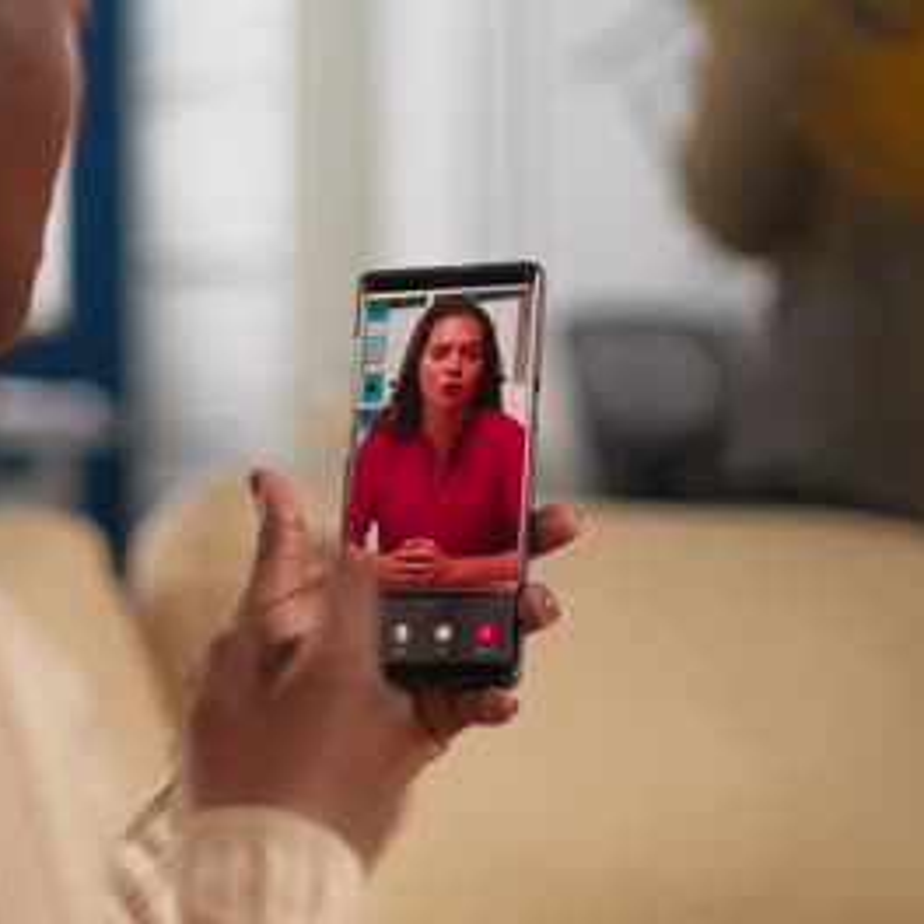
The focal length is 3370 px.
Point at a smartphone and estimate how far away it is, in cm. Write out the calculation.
Pixel: (446, 463)
Endpoints: (442, 684), (446, 267)
Span in pixels = √((446 − 442)² + (684 − 267)²) = 417 px
Real span ≈ 15.5 cm
Distance from the camera = focal length × real span ÷ span in pixels = 3370 × 15.5 ÷ 417 = 125.3 cm
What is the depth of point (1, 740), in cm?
96.1
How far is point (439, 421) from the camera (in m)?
1.258
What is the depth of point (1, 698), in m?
0.963
